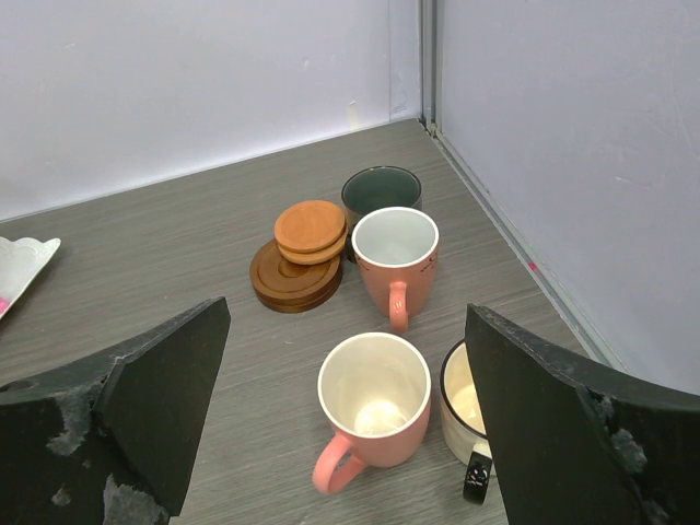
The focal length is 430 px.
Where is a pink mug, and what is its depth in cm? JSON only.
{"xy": [375, 376], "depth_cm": 35.7}
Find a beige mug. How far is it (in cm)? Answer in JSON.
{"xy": [461, 396], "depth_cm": 36.1}
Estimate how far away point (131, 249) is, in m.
0.602
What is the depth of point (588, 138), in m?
0.401
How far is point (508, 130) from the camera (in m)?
0.538
